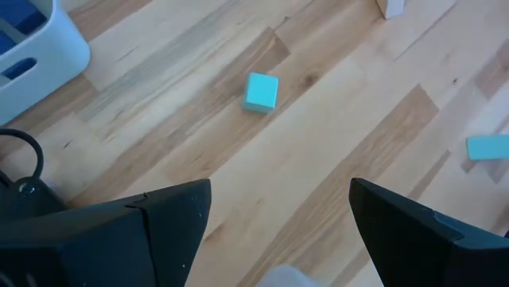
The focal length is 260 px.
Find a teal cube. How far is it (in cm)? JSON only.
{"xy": [260, 98], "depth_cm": 25.1}
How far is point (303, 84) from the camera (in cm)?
29.5
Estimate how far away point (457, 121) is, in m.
0.340
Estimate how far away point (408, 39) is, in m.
0.332
